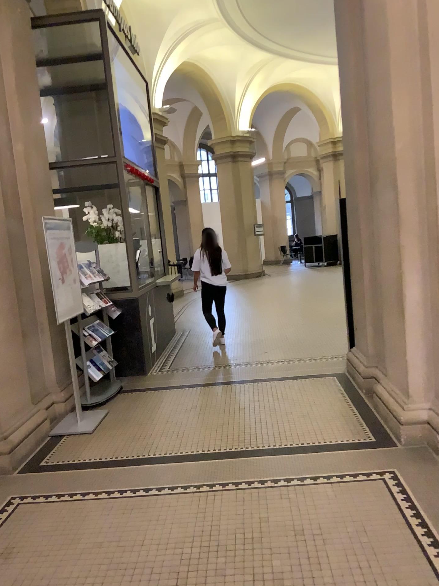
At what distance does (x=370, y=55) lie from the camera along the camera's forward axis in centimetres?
349

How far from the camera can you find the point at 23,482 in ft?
10.8

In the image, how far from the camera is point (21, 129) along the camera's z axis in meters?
4.36

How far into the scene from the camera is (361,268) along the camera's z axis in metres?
4.53

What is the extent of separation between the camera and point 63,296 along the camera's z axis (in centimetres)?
414

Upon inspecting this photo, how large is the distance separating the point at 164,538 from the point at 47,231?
263 centimetres

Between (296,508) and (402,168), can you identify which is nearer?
(296,508)

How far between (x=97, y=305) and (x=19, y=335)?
3.16 feet

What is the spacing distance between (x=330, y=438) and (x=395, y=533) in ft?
3.66

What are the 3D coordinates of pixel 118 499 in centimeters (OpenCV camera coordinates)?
(-61, 125, 298)

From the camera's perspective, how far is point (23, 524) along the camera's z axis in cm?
280

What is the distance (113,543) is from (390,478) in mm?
1616

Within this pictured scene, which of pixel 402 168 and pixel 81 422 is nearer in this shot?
pixel 402 168

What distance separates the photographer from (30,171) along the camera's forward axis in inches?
173

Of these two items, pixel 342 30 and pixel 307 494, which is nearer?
pixel 307 494

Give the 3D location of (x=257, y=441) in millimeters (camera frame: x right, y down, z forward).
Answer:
(275, 1089, 3602)

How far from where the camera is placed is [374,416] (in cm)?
389

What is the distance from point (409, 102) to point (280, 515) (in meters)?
2.63

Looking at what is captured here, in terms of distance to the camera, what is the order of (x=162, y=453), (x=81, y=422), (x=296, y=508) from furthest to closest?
(x=81, y=422) > (x=162, y=453) > (x=296, y=508)

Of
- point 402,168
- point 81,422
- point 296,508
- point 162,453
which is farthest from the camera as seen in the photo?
point 81,422

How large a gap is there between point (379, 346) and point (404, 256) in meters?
1.15

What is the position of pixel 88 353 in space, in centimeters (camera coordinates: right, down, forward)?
(-125, 58, 468)

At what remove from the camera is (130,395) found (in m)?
4.93
